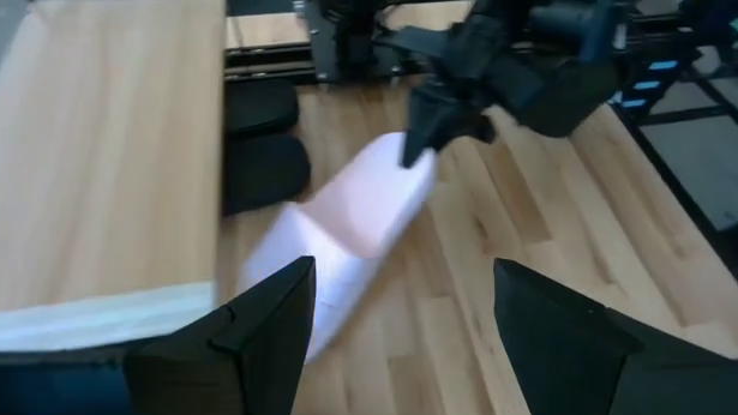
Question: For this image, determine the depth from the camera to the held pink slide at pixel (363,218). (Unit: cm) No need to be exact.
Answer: That's 36 centimeters.

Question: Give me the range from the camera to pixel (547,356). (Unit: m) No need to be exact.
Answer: Estimated at 0.08 meters.

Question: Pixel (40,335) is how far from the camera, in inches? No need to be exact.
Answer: It's about 9 inches away.

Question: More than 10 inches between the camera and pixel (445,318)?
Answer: Yes.

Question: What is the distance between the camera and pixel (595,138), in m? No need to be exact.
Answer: The camera is 0.53 meters from pixel (595,138).

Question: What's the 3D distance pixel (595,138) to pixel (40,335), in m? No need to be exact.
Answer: ~0.62 meters

